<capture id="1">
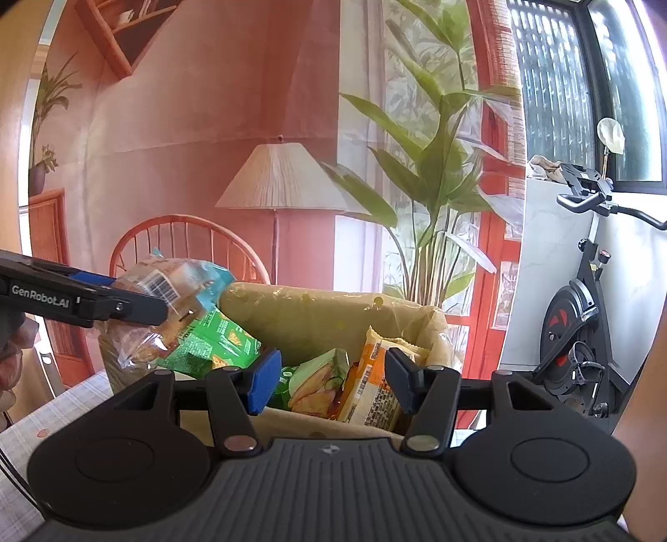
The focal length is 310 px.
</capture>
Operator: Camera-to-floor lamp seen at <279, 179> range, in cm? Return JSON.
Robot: {"answer_cm": 53.2}
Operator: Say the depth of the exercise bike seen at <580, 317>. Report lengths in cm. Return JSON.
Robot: {"answer_cm": 88.9}
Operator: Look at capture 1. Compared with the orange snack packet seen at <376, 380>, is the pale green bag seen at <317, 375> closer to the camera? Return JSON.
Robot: {"answer": false}
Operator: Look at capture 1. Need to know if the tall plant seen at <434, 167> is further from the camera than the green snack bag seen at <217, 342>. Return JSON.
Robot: {"answer": true}
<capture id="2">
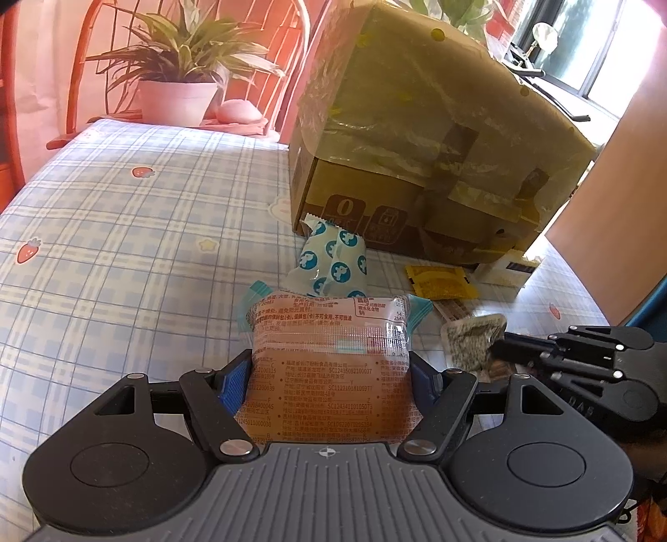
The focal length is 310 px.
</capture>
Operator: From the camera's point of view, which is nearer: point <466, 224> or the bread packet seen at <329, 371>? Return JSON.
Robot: {"answer": "bread packet seen at <329, 371>"}
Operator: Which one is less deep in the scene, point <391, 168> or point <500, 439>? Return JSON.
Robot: {"answer": "point <500, 439>"}
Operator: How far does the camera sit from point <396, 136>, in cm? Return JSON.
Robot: {"answer_cm": 22.1}
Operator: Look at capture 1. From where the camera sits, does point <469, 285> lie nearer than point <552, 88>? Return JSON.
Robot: {"answer": true}
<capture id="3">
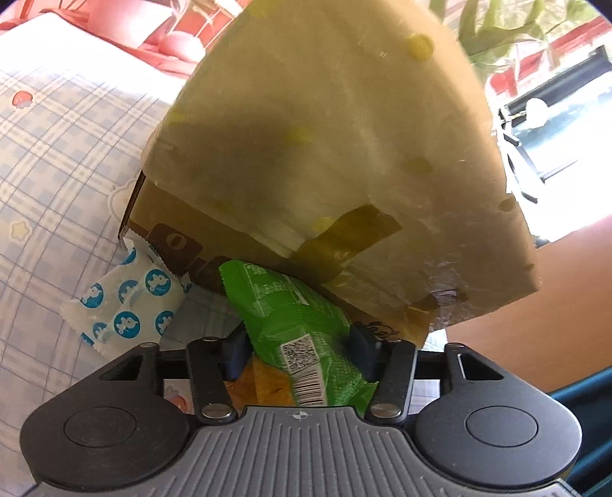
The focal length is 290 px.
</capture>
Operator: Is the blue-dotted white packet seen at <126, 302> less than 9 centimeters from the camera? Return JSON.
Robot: {"answer": false}
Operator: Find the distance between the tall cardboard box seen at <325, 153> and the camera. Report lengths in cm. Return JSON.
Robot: {"answer_cm": 10.9}
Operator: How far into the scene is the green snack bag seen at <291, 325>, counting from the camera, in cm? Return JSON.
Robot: {"answer_cm": 12.4}
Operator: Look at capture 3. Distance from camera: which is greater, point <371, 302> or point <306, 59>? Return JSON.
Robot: {"answer": "point <371, 302>"}
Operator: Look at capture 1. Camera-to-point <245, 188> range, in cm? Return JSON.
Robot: {"answer_cm": 53.5}
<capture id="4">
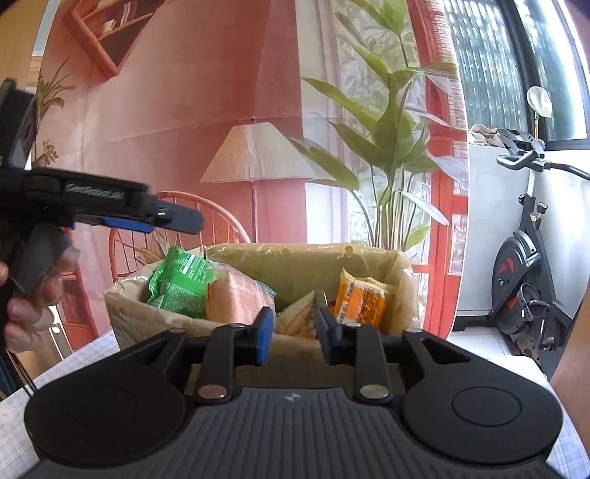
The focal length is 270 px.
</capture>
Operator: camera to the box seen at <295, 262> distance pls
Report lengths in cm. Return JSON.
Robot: {"answer_cm": 37.3}
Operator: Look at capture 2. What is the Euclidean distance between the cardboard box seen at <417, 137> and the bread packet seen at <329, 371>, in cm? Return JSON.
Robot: {"answer_cm": 19.5}
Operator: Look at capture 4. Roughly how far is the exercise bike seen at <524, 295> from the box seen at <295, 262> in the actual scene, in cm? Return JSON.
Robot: {"answer_cm": 80.0}
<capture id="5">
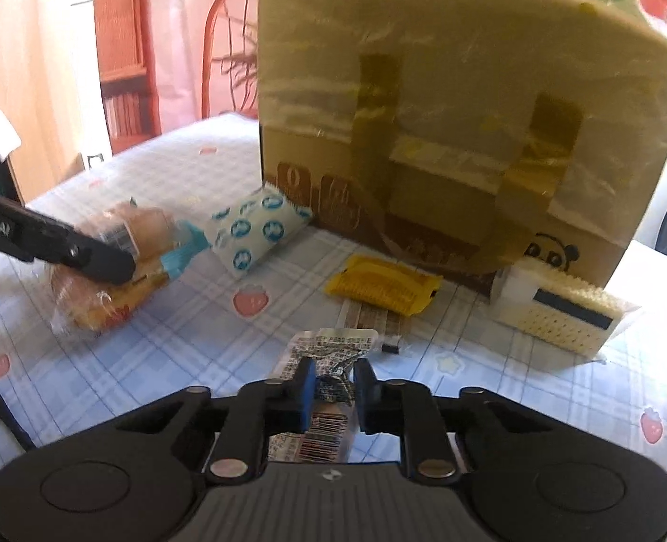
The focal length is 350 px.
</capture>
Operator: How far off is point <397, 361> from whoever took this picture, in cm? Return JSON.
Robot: {"answer_cm": 20.1}
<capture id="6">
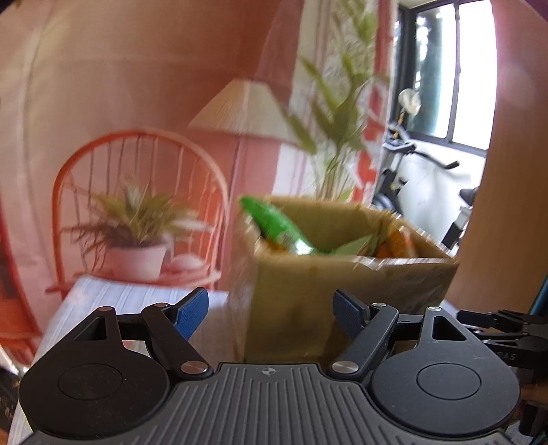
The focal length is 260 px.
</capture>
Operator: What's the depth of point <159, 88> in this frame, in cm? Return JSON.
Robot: {"answer_cm": 39.8}
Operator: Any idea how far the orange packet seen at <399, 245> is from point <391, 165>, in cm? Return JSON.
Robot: {"answer_cm": 123.1}
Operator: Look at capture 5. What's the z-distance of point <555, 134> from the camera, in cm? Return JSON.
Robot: {"answer_cm": 16.1}
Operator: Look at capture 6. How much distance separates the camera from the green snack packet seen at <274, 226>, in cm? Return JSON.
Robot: {"answer_cm": 29.3}
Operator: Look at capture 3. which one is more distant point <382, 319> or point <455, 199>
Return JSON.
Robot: {"answer": "point <382, 319>"}
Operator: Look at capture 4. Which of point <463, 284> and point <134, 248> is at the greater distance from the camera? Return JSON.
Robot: {"answer": "point <463, 284>"}
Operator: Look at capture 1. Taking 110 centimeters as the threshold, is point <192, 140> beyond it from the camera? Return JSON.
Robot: {"answer": false}
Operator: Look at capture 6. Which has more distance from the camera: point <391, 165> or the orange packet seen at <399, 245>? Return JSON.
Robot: {"answer": "point <391, 165>"}
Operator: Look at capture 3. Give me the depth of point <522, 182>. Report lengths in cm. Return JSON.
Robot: {"answer_cm": 109.5}
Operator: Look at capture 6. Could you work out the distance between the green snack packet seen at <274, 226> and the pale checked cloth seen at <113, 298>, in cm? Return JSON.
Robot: {"answer_cm": 36.3}
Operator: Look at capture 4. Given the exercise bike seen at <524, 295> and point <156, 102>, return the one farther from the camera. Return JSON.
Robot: {"answer": "exercise bike seen at <524, 295>"}
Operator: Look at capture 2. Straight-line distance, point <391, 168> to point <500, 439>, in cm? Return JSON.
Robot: {"answer_cm": 22.8}
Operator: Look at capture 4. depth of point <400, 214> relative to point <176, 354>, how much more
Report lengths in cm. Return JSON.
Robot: {"answer_cm": 48.2}
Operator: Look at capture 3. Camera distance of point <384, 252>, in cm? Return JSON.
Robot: {"answer_cm": 15.5}
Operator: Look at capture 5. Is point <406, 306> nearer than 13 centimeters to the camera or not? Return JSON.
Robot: {"answer": false}
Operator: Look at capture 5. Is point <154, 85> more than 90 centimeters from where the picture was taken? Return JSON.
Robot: {"answer": false}
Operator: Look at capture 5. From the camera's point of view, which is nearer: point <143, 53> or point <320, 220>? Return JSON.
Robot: {"answer": "point <320, 220>"}
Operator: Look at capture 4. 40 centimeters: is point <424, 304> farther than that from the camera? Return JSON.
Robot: {"answer": true}
